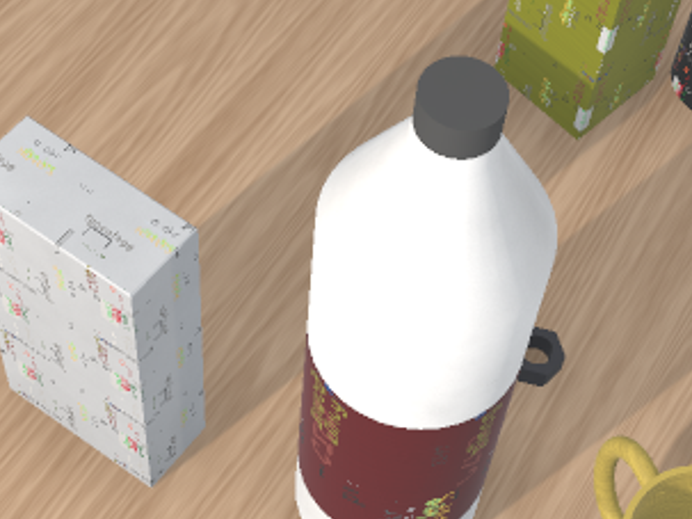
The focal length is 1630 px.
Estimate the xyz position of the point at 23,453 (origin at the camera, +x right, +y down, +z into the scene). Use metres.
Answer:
(-0.151, 0.092, 0.786)

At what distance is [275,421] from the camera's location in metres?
0.802

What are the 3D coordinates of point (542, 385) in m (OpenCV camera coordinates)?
(0.099, 0.063, 0.818)

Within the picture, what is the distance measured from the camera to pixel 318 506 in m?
0.736

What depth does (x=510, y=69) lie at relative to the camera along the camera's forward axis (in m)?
0.910

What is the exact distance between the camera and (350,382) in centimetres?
62.0

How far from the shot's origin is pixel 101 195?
0.651 m

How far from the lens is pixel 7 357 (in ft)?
2.531

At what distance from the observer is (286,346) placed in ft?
2.703

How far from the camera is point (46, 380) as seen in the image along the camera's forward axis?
76.0 cm
